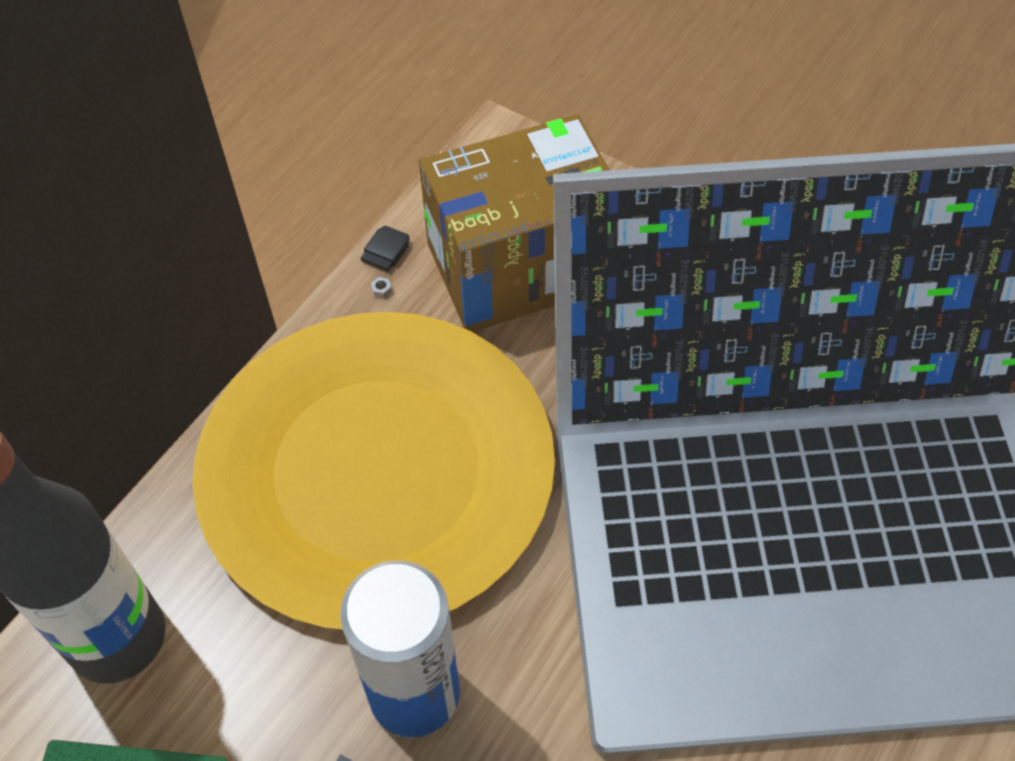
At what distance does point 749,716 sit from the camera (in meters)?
0.688

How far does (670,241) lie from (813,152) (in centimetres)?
150.0

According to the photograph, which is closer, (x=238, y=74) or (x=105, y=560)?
(x=105, y=560)

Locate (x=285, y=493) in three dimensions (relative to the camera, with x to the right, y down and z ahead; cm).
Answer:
(-14.1, 7.2, 77.7)

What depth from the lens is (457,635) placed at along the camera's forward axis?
2.391ft

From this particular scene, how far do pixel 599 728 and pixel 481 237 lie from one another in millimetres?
308

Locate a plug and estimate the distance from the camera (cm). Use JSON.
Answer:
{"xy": [386, 248], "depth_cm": 87.7}

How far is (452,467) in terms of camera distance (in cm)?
78.5

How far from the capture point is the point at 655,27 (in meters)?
2.272

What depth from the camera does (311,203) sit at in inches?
80.77

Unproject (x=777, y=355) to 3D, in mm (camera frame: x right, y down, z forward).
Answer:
(168, -16, 757)

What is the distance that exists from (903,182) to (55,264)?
81.4 centimetres

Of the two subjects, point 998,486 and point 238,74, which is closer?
point 998,486

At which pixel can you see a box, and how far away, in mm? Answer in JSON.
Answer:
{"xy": [502, 217], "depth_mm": 783}

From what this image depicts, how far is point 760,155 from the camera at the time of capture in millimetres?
2098

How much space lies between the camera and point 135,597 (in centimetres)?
67.6

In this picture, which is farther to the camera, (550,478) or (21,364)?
(21,364)

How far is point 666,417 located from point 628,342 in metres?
0.068

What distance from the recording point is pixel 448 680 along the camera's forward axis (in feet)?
2.135
